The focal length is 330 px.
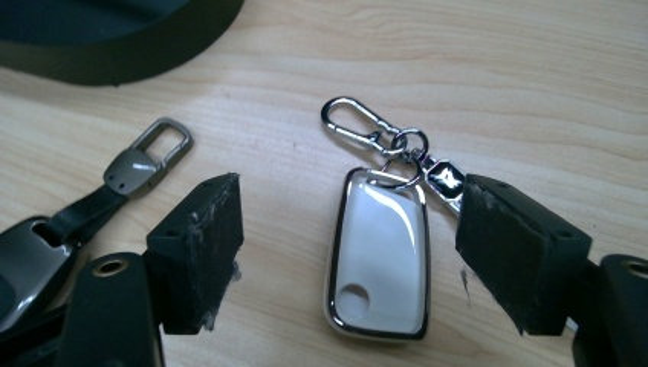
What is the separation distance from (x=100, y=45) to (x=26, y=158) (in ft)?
0.22

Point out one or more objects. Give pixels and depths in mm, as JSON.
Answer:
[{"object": "white key fob", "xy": [381, 254], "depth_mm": 132}]

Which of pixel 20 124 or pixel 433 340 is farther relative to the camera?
pixel 20 124

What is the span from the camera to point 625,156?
0.526 feet

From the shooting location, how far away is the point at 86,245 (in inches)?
5.71

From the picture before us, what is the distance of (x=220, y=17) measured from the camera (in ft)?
0.58

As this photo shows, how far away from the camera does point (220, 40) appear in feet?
0.60

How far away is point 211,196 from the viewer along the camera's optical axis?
84 millimetres

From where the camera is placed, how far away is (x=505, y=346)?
0.432 feet

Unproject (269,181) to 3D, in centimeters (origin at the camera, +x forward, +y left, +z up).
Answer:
(15.6, 2.5, 0.1)

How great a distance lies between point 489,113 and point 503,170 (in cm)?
3.1

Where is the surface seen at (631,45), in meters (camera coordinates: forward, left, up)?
(0.184, -0.171, 0.077)

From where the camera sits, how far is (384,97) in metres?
0.17

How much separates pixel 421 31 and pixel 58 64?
187 mm

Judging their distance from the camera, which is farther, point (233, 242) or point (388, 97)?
point (388, 97)

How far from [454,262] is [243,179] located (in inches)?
4.00

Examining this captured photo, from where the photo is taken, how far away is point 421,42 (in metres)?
0.18

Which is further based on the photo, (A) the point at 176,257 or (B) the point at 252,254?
(B) the point at 252,254
